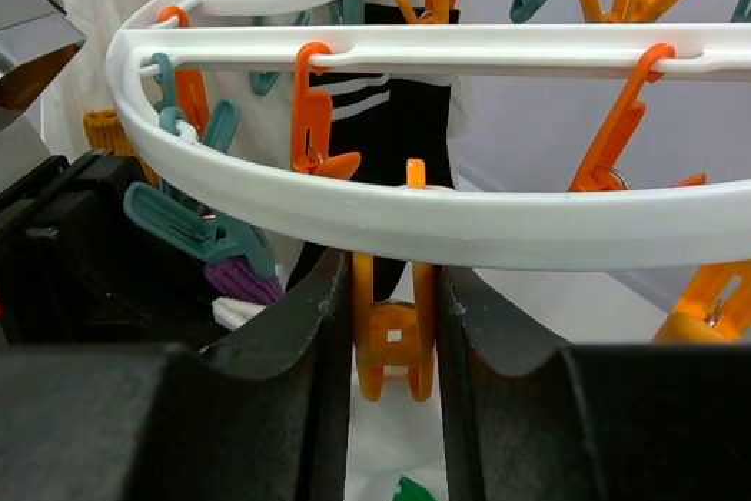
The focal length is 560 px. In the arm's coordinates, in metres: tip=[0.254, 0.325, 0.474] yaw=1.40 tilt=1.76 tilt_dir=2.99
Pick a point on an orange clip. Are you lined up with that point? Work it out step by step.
Orange clip: pixel (392, 331)
Spot straight below the gripper: (393, 247)
Offset right in the picture ≈ 0.000 m
Offset up in the picture ≈ -0.029 m
Picture right, in the arm's axes = (cos(yaw), sin(yaw)) = (cos(1.40), sin(1.40)) = (0.170, 0.985)
Picture up, in the arm's axes = (-sin(yaw), cos(yaw)) = (-0.985, 0.170)
Move = offset right × picture right + offset up × picture up = 0.000 × (0.170, 0.985) + (-0.029) × (-0.985, 0.170) = (0.029, -0.005) m
Target = tip + move = (0.254, 0.325) + (0.029, -0.005) = (0.283, 0.320) m
Distance to move = √(0.029² + (-0.005)²) = 0.029 m
Lined up (within 0.02 m)? 0.029 ≥ 0.02, so no
